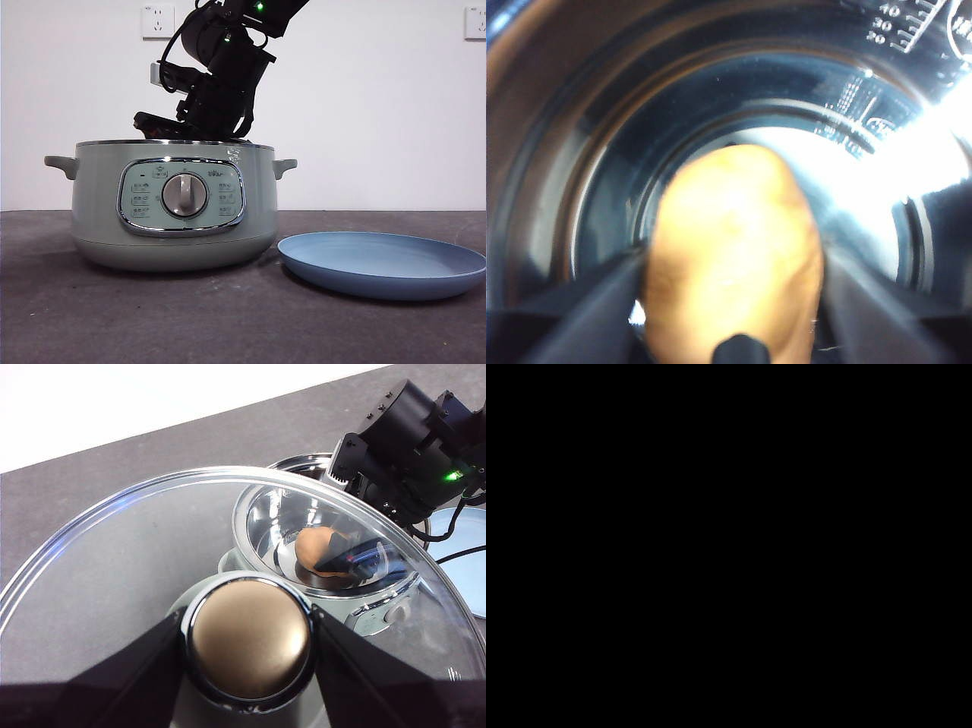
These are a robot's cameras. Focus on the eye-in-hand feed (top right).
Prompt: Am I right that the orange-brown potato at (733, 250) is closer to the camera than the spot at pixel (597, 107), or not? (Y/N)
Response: Y

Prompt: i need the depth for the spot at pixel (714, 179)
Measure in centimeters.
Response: 10.3cm

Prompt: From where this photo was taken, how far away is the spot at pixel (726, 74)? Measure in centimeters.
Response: 15.0cm

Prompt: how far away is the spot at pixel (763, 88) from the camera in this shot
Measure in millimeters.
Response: 161mm

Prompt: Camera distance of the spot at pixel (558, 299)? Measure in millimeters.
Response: 84mm

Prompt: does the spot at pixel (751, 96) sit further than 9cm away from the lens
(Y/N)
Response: Y

